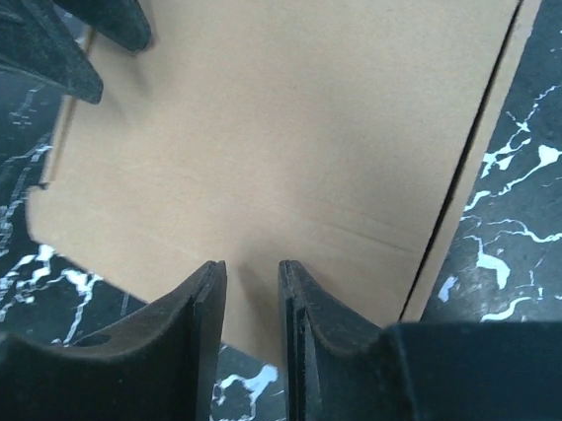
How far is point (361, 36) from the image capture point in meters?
0.158

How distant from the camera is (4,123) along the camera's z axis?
0.894 feet

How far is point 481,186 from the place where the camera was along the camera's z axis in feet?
0.547

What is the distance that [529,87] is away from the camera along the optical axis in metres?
0.164

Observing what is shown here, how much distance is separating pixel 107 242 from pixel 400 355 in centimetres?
18.5

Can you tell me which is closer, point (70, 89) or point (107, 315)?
point (70, 89)

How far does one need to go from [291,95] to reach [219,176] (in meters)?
0.047

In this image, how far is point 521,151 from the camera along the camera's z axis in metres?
0.163

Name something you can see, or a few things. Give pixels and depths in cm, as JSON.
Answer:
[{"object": "board", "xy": [280, 113], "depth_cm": 16.7}]

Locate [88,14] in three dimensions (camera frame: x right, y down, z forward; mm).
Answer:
(-90, -91, 180)

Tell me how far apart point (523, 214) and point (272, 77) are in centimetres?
11.9

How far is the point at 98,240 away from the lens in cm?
19.4

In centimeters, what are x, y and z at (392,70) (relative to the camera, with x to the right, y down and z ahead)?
(4.3, -5.4, 15.3)

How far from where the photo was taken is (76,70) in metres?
0.146

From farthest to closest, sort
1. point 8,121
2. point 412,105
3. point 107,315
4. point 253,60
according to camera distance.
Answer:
point 8,121 → point 107,315 → point 253,60 → point 412,105

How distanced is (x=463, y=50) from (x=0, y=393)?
16.3cm

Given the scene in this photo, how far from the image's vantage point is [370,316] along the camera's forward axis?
14.7 cm

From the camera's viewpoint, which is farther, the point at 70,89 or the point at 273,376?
the point at 273,376
